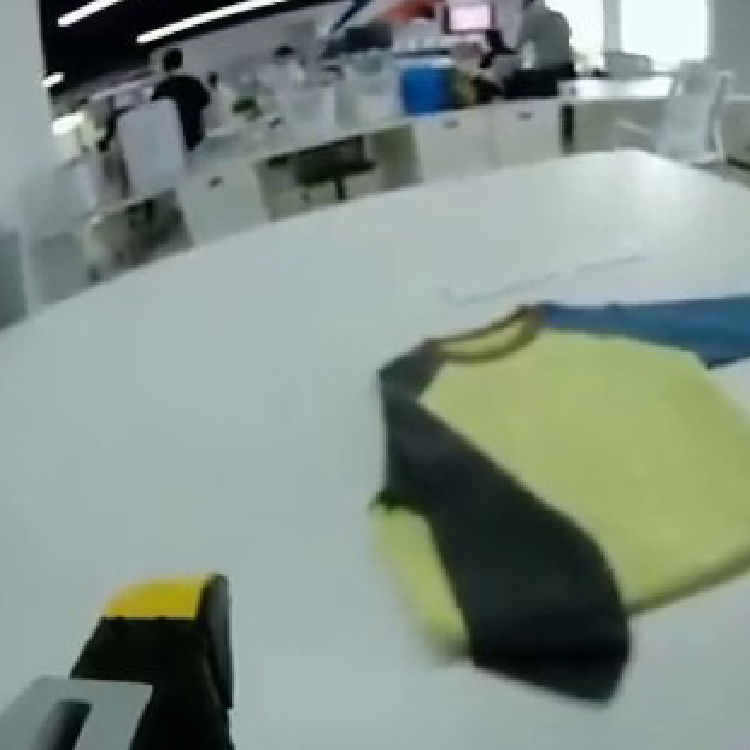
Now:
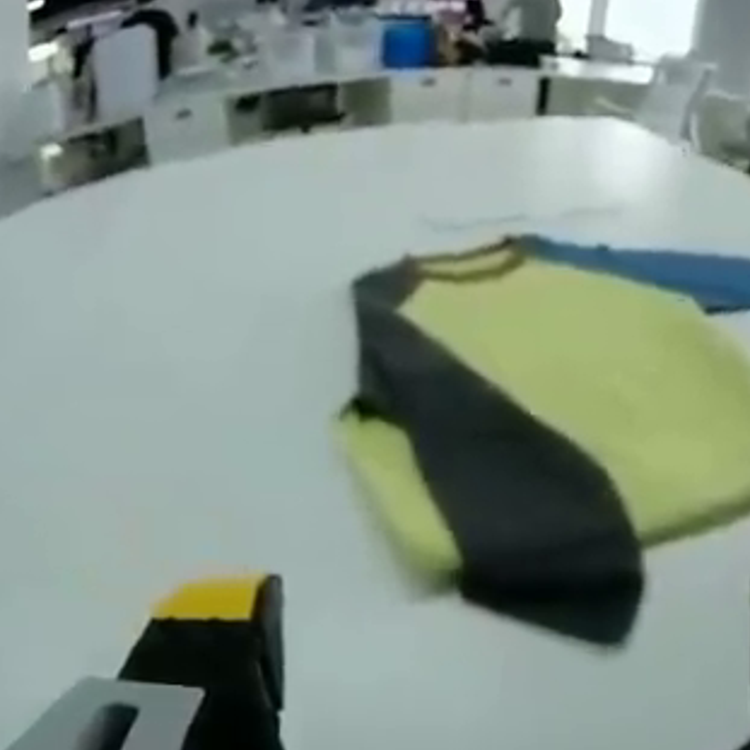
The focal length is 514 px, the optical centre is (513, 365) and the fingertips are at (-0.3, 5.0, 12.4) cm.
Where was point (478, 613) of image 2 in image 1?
[485, 677]
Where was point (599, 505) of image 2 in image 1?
[591, 578]
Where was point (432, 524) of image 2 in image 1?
[447, 602]
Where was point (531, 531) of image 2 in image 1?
[530, 607]
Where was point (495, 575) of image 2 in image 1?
[499, 644]
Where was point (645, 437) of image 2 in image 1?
[642, 508]
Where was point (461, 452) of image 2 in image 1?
[473, 535]
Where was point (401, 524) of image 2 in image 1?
[420, 603]
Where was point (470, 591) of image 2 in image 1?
[478, 659]
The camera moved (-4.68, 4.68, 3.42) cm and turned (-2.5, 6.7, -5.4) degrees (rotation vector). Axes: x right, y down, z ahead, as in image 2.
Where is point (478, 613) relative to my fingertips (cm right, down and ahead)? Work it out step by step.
Same point in image 1: (485, 677)
Lens distortion: too large to triangulate
Estimated depth ≈ 23.3 cm
Right of the camera ≈ -1.7 cm
Down from the camera ≈ 12.3 cm
Offset = (right, down, depth) - fingertips = (-1.7, 12.3, 23.3) - (-0.3, 5.0, 12.4) = (-1.4, 7.3, 10.9) cm
Would closing now pinch that exact spot? no
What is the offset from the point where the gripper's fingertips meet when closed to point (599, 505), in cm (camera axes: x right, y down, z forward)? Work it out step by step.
Same point in image 1: (591, 578)
Lens distortion: large, but it has little effect on this depth
With the camera's turn undone = (591, 578) rotated by (2.5, -6.7, 5.4) degrees = (511, 554)
Disparity in x = 511 - 599 = -88 px
Pixels from centre = 511 - 513 = -2 px
Depth = (focal length * move right - pixels from centre * move ahead) / disparity = (514 * (-4.68) - (-2) * 3.42) / (-88) = (-2405.52 - (-6.84)) / (-88) = -2398.68 / (-88) = 27.3 cm
Right of the camera ≈ 4.7 cm
Down from the camera ≈ 7.7 cm
Offset = (right, down, depth) - fingertips = (4.7, 7.7, 27.3) - (-0.3, 5.0, 12.4) = (5.0, 2.7, 14.9) cm
Would closing now pinch that exact spot? no
